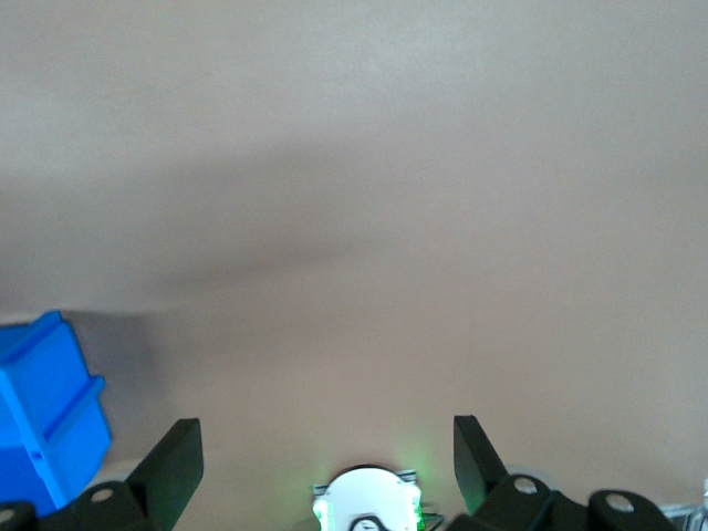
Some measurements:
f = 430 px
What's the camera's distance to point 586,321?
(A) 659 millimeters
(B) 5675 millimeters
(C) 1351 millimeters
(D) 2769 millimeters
A
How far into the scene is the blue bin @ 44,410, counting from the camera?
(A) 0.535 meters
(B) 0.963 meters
A
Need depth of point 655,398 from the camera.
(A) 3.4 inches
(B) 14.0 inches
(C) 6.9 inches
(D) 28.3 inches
D
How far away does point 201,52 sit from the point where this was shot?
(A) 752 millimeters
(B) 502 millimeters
B
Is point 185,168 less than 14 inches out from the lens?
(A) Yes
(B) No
B
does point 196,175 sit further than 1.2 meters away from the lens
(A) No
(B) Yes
A
